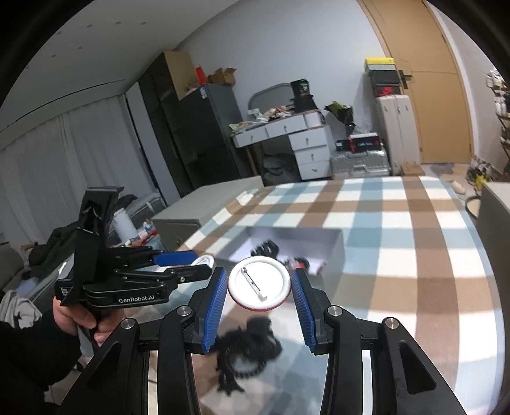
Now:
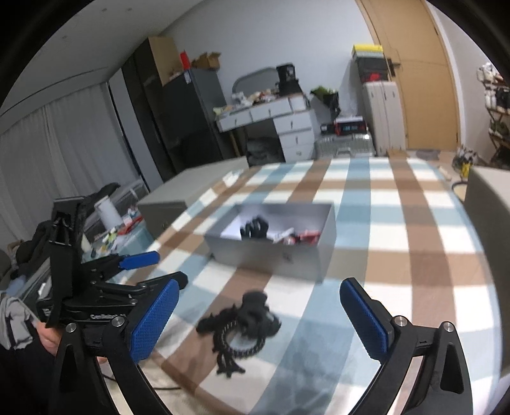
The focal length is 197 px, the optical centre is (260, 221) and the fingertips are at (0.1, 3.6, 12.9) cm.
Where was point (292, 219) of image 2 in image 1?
[301, 245]
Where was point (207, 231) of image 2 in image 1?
[219, 253]
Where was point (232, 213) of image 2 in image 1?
[243, 236]
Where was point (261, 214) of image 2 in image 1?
[272, 238]
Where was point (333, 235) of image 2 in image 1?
[342, 260]
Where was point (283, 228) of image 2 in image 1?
[292, 253]
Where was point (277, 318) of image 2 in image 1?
[278, 342]
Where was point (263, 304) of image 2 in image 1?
[267, 328]
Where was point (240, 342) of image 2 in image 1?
[242, 363]
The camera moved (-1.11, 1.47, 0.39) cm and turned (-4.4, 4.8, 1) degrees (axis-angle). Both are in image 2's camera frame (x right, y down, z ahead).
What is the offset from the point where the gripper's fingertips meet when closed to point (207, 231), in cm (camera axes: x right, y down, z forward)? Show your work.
In image 1: (219, 253)
Lens distortion: small
Corrected for the turn = (219, 253) rotated by (4.4, -4.8, -1) degrees = (202, 239)
Shift in y = 239 − 231 = 8 px, too small to triangulate
Estimated depth ≈ 30.7 cm
Right of the camera = (x − centre x) × depth / focal length = (207 − 260) × 30.7 / 197 = -8.3 cm
Down from the camera = (y − centre y) × depth / focal length = (231 − 221) × 30.7 / 197 = 1.6 cm
From the fingertips = (right, down, depth) − fingertips = (-8.3, 1.6, 30.7) − (0.1, 3.6, 12.9) = (-8.4, -2.0, 17.8) cm
Would the fingertips close on that exact spot? no
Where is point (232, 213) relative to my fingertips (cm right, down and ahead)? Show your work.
In image 1: (243, 236)
Lens distortion: small
Corrected for the turn = (243, 236) rotated by (4.4, -4.8, -1) degrees = (226, 221)
Shift in y = 221 − 213 = 8 px, too small to triangulate
Estimated depth ≈ 35.7 cm
Right of the camera = (x − centre x) × depth / focal length = (232 − 260) × 35.7 / 197 = -5.1 cm
Down from the camera = (y − centre y) × depth / focal length = (213 − 221) × 35.7 / 197 = -1.4 cm
From the fingertips = (right, down, depth) − fingertips = (-5.1, -1.4, 35.7) − (0.1, 3.6, 12.9) = (-5.2, -5.0, 22.8) cm
Would the fingertips close on that exact spot? no
